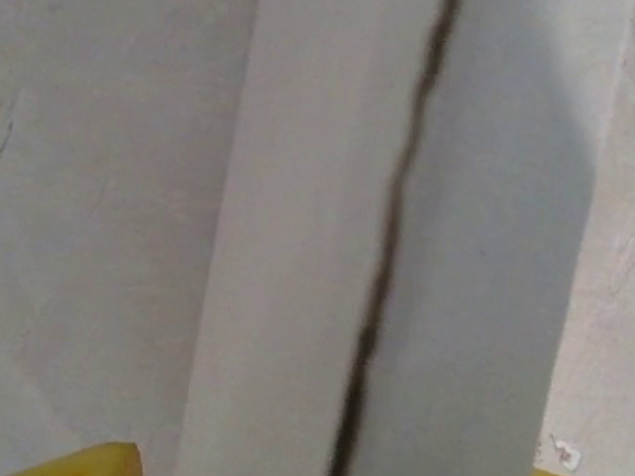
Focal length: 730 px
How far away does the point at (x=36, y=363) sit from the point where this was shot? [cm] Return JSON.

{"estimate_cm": 18.2}

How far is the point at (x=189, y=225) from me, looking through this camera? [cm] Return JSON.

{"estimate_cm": 18.4}

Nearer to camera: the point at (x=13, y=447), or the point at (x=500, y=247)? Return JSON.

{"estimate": "point at (x=500, y=247)"}

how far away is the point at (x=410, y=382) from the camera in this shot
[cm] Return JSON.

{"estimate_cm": 6.6}

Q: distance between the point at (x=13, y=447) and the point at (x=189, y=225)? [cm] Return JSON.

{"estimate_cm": 7.3}

